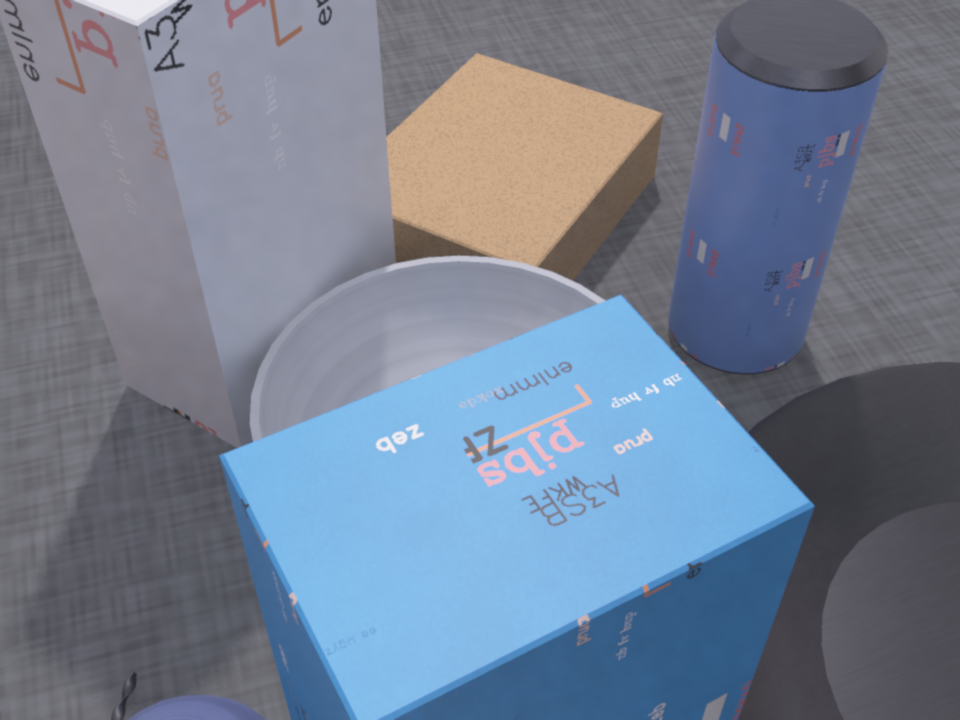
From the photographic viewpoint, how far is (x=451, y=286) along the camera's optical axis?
42.8cm

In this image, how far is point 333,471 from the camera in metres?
0.21

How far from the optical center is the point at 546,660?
0.19m

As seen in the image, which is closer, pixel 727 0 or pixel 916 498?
pixel 916 498

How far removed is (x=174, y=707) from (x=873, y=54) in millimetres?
273

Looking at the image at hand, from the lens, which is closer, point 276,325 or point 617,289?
point 276,325

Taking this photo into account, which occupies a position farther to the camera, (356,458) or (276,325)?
(276,325)

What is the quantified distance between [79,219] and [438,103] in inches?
7.20

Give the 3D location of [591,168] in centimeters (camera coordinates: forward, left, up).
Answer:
(46.8, -4.6, 7.8)

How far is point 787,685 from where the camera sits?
0.34 m

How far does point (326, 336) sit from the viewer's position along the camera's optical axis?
412mm

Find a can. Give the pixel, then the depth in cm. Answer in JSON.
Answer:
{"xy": [771, 177], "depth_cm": 36.5}

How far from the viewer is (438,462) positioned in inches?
8.23

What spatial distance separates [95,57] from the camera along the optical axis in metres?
0.31

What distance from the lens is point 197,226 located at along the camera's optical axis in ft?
1.11

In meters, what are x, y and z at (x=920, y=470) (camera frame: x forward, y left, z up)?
(0.396, -0.152, -0.038)

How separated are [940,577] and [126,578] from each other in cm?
26.6

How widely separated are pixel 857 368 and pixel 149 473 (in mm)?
267
